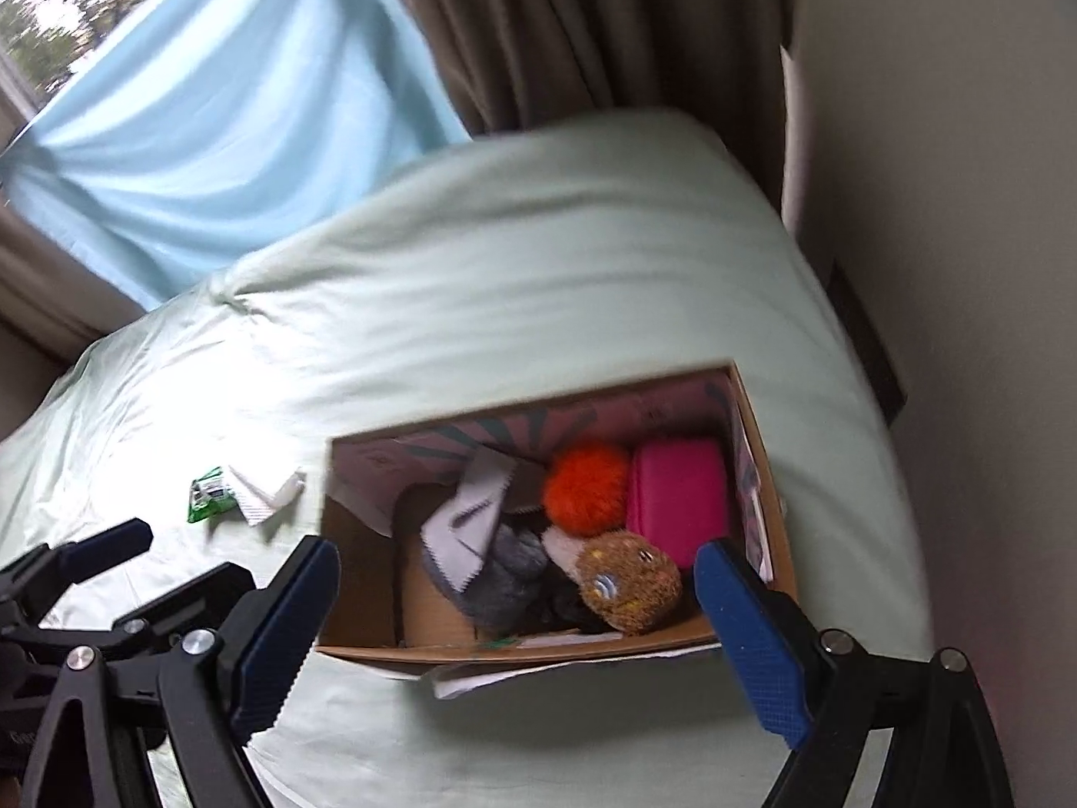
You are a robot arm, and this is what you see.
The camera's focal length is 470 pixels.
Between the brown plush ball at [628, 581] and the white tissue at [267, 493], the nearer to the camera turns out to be the brown plush ball.
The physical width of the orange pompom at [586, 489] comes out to 6.2 cm.
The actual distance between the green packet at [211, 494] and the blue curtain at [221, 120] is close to 78.6 cm.
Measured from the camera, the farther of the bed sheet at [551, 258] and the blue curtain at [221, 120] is the blue curtain.
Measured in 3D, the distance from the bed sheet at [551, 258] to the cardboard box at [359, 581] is 38.0 cm.
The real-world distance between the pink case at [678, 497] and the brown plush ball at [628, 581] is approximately 7.1 cm.
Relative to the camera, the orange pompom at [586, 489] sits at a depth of 32.2 cm.
